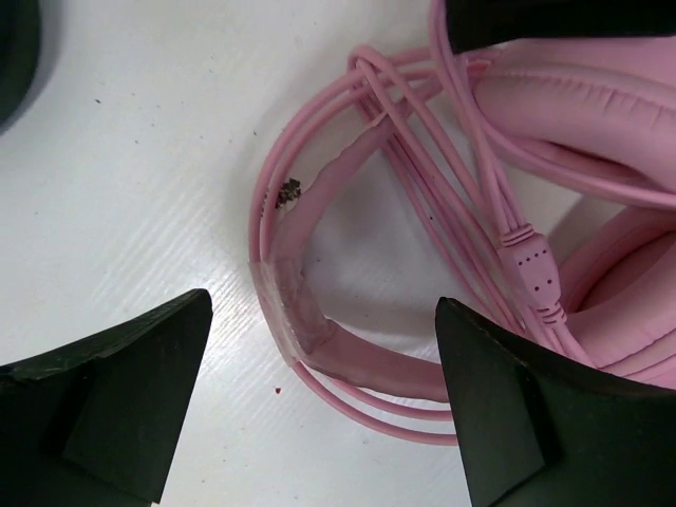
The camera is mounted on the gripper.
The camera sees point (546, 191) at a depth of 225 millimetres.
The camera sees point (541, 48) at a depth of 136 millimetres.
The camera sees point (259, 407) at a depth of 240 millimetres.
